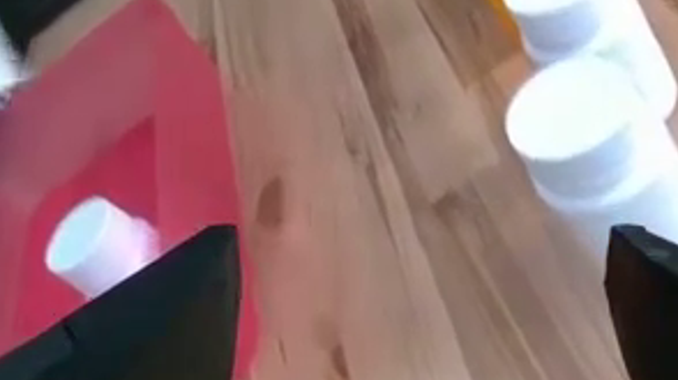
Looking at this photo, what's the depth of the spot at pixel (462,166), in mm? Roughly 309 millimetres.
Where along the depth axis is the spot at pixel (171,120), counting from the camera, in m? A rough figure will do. Depth: 0.36 metres.
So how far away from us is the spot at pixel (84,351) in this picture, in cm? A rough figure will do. It's about 7 centimetres away.
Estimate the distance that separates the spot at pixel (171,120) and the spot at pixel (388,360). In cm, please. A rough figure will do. I'd say 16 centimetres.
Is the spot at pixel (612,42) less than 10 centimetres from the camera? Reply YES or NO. NO
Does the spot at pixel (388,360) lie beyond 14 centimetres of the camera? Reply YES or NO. YES
